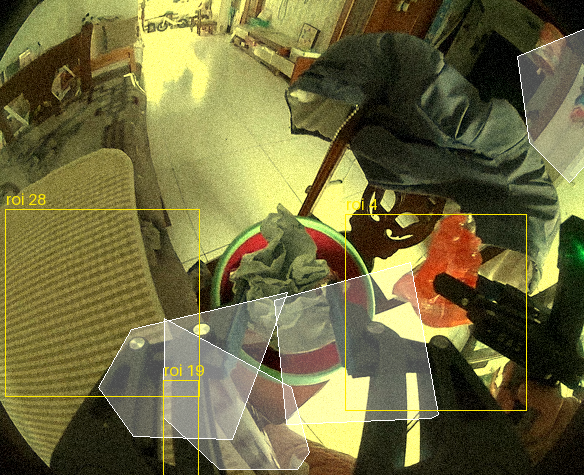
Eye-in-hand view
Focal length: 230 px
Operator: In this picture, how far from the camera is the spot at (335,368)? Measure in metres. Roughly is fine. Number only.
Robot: 0.25
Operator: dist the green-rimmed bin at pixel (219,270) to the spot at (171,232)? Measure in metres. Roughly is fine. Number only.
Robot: 0.85
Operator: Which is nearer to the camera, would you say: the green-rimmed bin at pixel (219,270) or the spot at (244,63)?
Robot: green-rimmed bin at pixel (219,270)
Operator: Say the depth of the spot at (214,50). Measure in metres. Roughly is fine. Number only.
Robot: 2.44
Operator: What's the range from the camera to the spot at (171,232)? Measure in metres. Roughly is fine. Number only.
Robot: 0.99
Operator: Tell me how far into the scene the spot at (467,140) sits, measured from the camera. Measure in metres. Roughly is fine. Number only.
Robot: 0.23
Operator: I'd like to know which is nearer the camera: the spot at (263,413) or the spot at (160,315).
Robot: spot at (160,315)
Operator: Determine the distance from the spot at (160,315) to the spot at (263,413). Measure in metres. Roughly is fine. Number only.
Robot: 0.40
